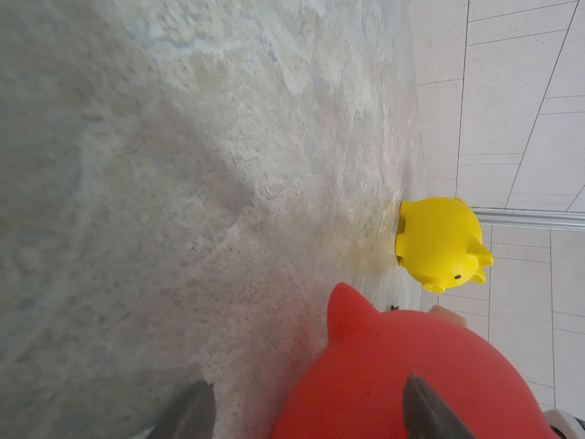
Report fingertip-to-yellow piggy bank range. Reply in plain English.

The distance separating the yellow piggy bank from the fingertips is 0.318 m.

